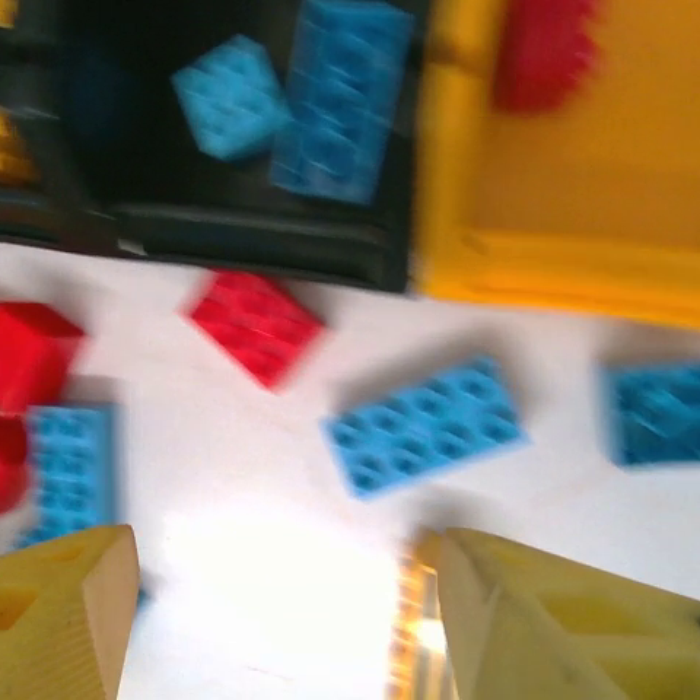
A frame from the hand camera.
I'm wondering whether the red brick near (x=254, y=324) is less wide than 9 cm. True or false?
true
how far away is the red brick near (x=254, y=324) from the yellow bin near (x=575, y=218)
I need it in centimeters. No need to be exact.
about 12 cm
